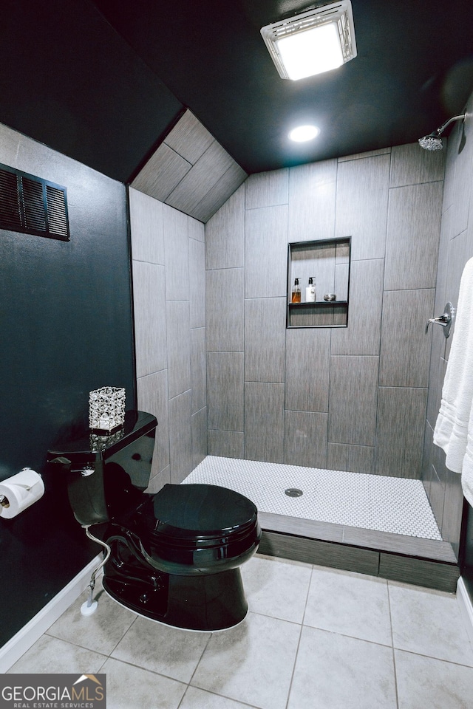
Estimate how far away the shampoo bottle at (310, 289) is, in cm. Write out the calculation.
Endpoints: (310, 277), (310, 302)
Physical size: about 19.5 cm
Apparent size = 302 - 277 = 25 px
Focal length: about 330 px
Depth = focal length * physical size / apparent size = 330 * 19.5 / 25 = 257.4 cm
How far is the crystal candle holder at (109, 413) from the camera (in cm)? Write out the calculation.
Endpoints: (107, 386), (107, 433)
Physical size: about 21.8 cm
Apparent size = 433 - 386 = 47 px
Depth = focal length * physical size / apparent size = 330 * 21.8 / 47 = 153.1 cm
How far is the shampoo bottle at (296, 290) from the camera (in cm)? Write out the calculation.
Endpoints: (297, 278), (295, 303)
Physical size: about 19.9 cm
Apparent size = sqrt((297 - 295)^2 + (303 - 278)^2) = 25 px
Depth = focal length * physical size / apparent size = 330 * 19.9 / 25 = 262.7 cm
